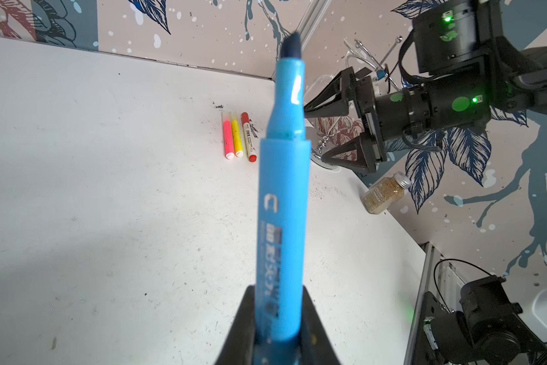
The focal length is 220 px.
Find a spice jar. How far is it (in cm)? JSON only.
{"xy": [385, 192], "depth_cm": 54.2}
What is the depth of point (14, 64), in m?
0.31
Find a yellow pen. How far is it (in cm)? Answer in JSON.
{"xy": [233, 113], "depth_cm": 52.3}
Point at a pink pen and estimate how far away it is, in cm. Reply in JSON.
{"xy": [229, 149], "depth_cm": 41.9}
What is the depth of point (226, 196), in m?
0.36
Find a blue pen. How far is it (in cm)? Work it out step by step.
Pixel: (285, 146)
Opposite edges: (258, 200), (307, 202)
Size in the image = √((307 − 258)² + (202 − 200)²) = 49 px
True size ≈ 1.3 cm
Depth = focal length × true size / size in the image = 220 × 1.3 / 49 = 5.8 cm
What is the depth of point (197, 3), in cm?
51.2
